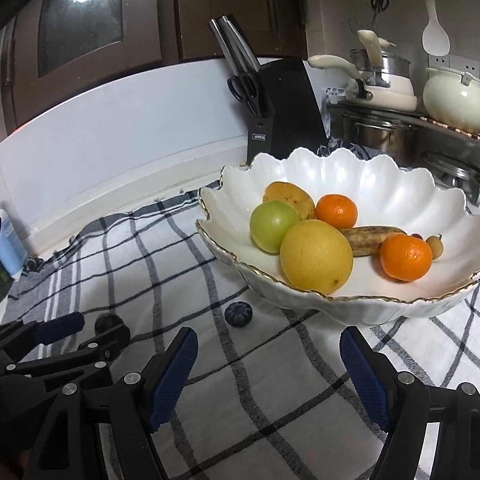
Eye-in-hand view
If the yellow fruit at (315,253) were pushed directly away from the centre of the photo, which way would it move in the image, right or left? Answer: right
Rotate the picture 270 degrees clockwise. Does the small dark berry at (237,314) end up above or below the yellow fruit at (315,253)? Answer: below
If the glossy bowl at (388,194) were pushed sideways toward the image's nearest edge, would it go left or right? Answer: right
